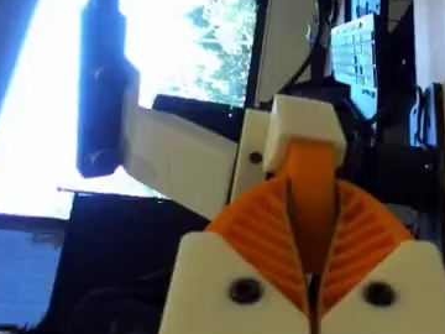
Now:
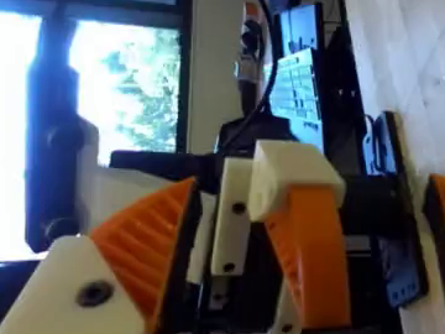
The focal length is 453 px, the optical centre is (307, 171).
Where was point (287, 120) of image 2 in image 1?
[348, 86]
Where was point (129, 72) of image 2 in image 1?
[210, 27]
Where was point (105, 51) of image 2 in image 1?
[191, 5]
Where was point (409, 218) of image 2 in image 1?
[442, 192]
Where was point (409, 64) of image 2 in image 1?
out of view
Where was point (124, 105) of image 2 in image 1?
[203, 60]
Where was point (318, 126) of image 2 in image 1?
[374, 94]
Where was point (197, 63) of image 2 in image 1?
[271, 23]
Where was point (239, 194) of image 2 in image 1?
[256, 145]
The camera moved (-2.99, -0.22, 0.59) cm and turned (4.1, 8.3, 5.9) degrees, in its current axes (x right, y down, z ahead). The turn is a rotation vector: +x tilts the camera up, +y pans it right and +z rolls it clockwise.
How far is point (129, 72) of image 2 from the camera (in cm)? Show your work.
Same point in image 1: (210, 27)
Lens distortion: small
Without the rotation = (210, 27) rotated by (-4.1, -8.3, -5.9) degrees = (128, 71)
Parallax in x = 128 - 129 = -1 px, too small to triangulate
Estimated depth ≈ 286.3 cm
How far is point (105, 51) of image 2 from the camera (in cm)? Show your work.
Same point in image 1: (191, 5)
Lens distortion: small
Without the rotation = (191, 5) rotated by (-4.1, -8.3, -5.9) degrees = (106, 50)
Parallax in x = 106 - 105 = 1 px, too small to triangulate
Estimated depth ≈ 287.6 cm
